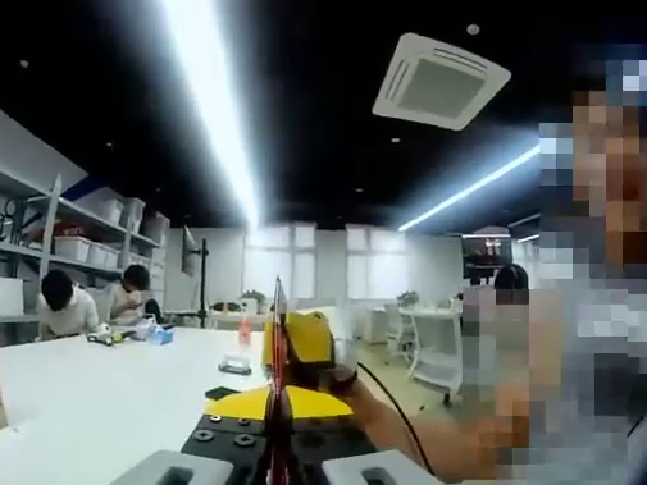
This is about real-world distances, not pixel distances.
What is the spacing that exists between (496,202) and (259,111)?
4336 millimetres

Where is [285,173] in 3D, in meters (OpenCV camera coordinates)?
(-0.499, -0.933, 3.529)

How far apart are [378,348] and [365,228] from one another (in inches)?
102.70

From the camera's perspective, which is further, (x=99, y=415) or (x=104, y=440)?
(x=99, y=415)

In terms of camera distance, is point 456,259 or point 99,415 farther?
point 456,259

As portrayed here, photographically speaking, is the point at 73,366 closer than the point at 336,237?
Yes

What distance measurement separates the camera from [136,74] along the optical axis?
4.817 feet

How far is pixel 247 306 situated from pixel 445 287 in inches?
174.49

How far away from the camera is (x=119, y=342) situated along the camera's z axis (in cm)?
93.4

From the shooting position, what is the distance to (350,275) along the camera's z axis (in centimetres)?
564.4

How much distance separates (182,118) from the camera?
2184 millimetres

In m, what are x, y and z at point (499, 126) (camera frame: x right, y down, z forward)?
(1.891, -1.242, 2.214)

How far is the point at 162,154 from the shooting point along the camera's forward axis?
8.897 ft

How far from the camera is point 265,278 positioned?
5517 millimetres

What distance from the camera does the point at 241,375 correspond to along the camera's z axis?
2.531 feet

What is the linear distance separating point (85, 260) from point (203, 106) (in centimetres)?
198.6

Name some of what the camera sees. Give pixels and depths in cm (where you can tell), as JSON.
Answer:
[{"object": "long white table", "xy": [92, 429], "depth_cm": 25.5}, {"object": "thin red foil coffee pouch", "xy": [277, 375]}]

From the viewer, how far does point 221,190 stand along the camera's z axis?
3.947m
